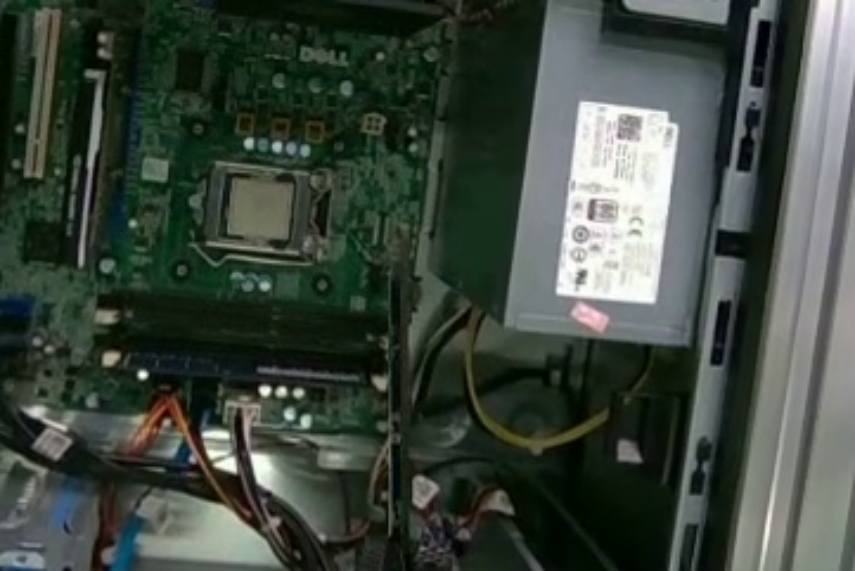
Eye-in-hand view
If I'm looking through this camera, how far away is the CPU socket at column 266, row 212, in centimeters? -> 49.6 centimeters.
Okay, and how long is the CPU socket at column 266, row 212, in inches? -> 2.5 inches.
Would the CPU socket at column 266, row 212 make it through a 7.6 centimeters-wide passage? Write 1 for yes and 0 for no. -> 1
